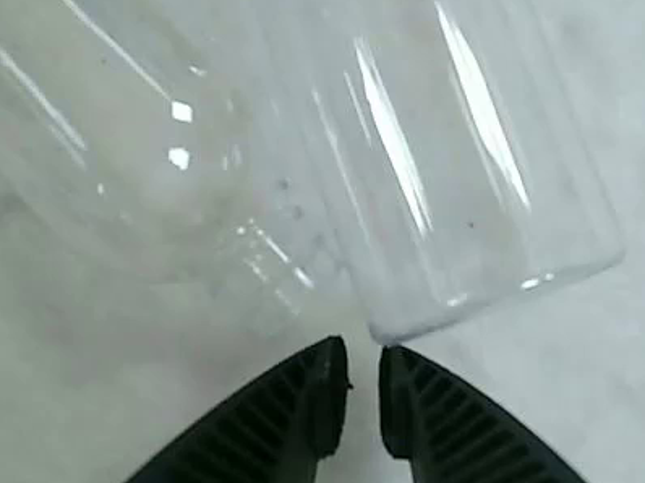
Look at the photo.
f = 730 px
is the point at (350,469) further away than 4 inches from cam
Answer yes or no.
yes
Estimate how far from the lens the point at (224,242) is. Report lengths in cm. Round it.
Looks like 15 centimeters.
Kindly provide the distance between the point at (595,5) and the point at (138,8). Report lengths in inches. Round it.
It comes to 4 inches.
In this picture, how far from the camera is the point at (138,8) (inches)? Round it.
Looks like 6 inches.
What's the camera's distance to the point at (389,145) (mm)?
It's 145 millimeters away.
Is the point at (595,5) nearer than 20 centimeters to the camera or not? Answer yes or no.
yes
